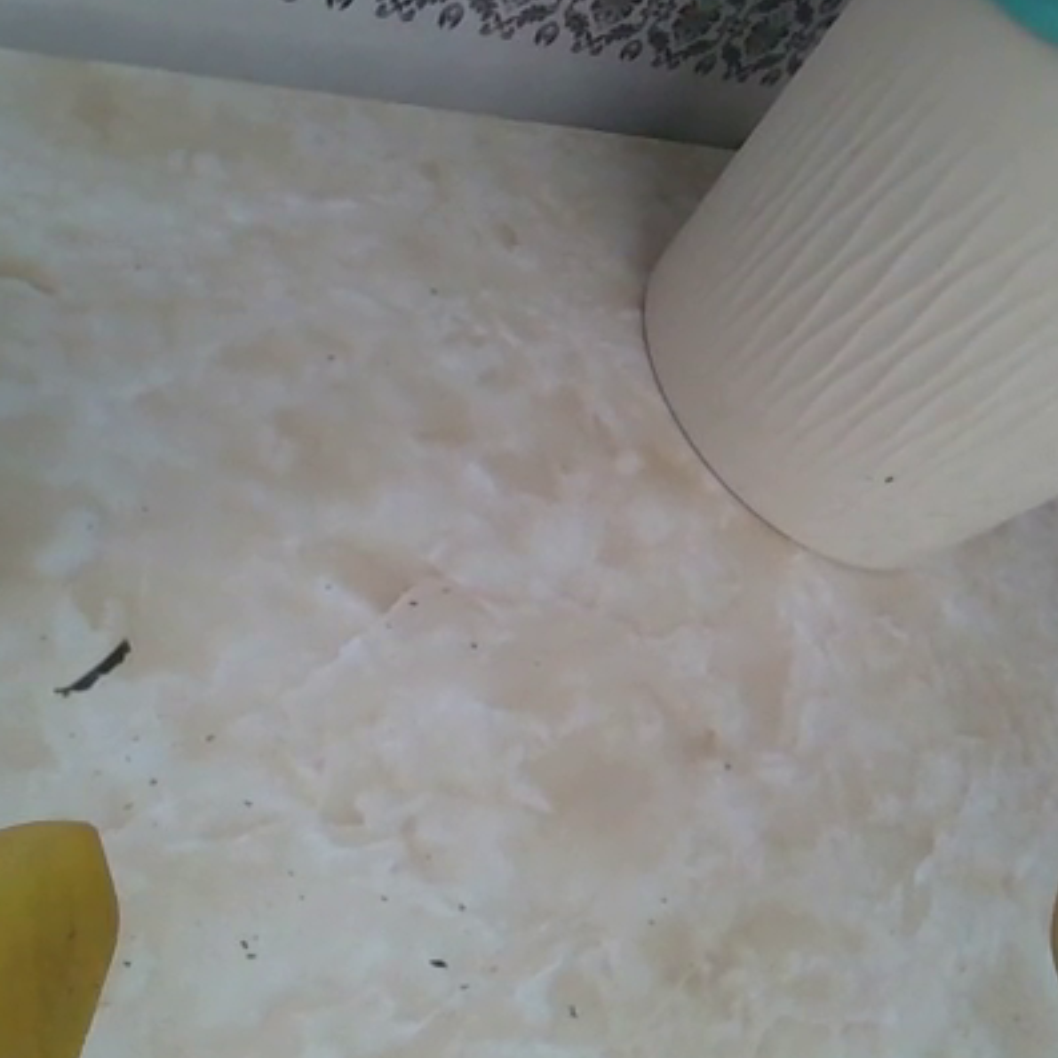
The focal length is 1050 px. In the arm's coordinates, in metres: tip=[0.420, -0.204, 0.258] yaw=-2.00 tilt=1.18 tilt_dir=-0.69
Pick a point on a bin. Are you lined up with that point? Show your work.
Bin: at (968, 305)
Where the gripper would land if lowered vertically: below the picture
Gap right in the picture ≈ 0.211 m
Gap up in the picture ≈ 0.265 m
Picture right, in the arm's axes = (cos(yaw), sin(yaw)) = (cos(-2.00), sin(-2.00)) = (-0.416, -0.909)
Picture up, in the arm's axes = (-sin(yaw), cos(yaw)) = (0.909, -0.416)
Move = gap right × picture right + gap up × picture up = 0.211 × (-0.416, -0.909) + 0.265 × (0.909, -0.416) = (0.153, -0.302) m
New position = tip + move = (0.420, -0.204) + (0.153, -0.302) = (0.573, -0.506) m
Distance to move = √(0.153² + (-0.302)²) = 0.339 m
Lined up (within 0.02 m)? 0.339 ≥ 0.02, so no
